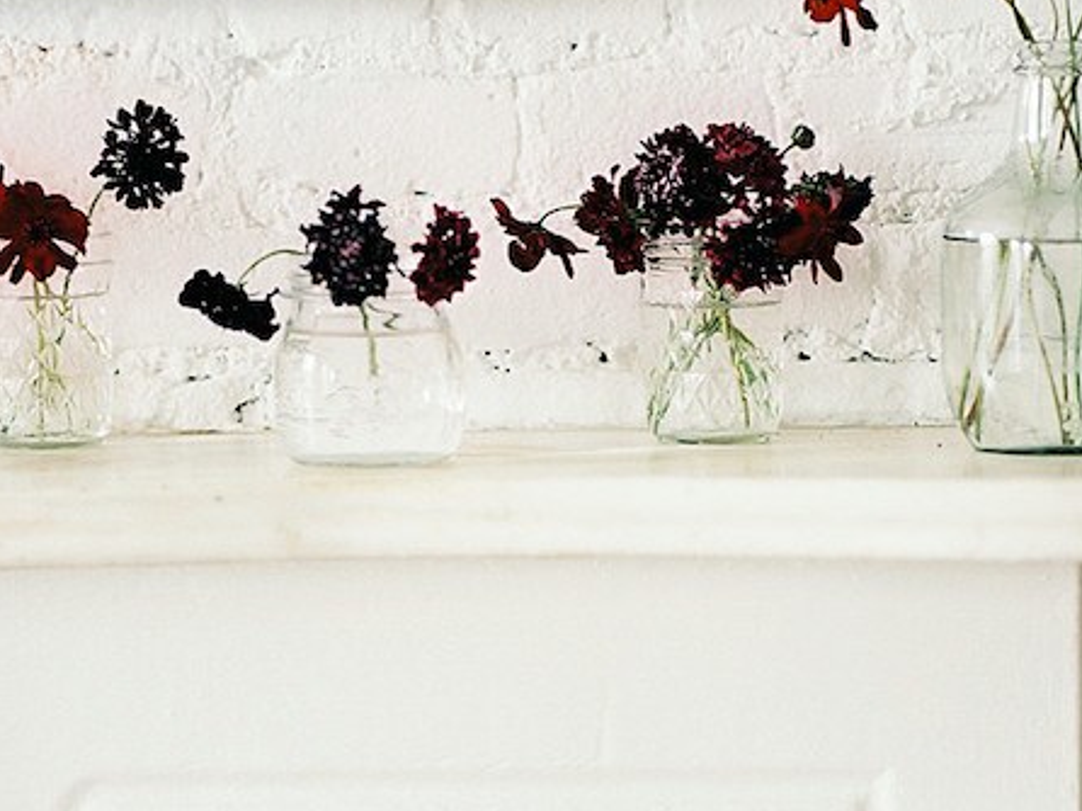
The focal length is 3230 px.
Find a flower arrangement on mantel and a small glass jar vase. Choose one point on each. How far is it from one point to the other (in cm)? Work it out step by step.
Flower arrangement on mantel: at (1061, 173), depth ≈ 142.1 cm
Small glass jar vase: at (1056, 282), depth ≈ 140.9 cm
Offset in the image plane ≈ 4.9 cm
Depth offset = 142.1 - 140.9 = 1.2 cm
Distance = √(offset in the image plane² + depth offset²) = √(4.9² + 1.2²) = 5.0 cm
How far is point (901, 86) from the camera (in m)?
1.516
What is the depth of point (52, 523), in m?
1.336
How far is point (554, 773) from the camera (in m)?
1.415
